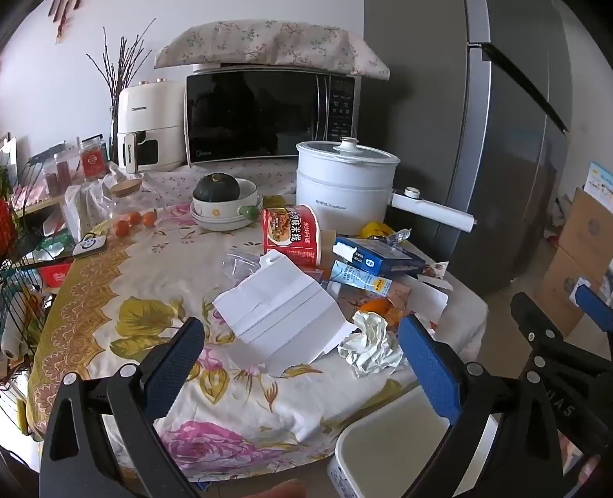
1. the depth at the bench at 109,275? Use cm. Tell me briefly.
The z-distance from the camera to the bench at 109,275 is 34.8cm.
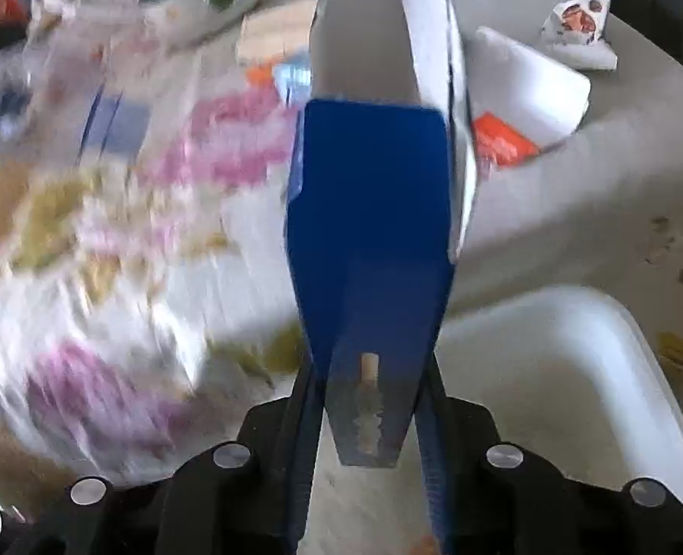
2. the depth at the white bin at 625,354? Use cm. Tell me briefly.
The z-distance from the camera to the white bin at 625,354 is 22.8cm.
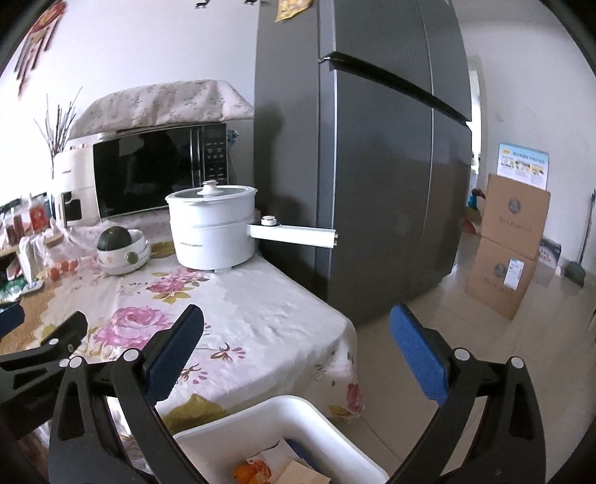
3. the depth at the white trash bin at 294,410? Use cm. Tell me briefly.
The z-distance from the camera to the white trash bin at 294,410 is 26.9cm.
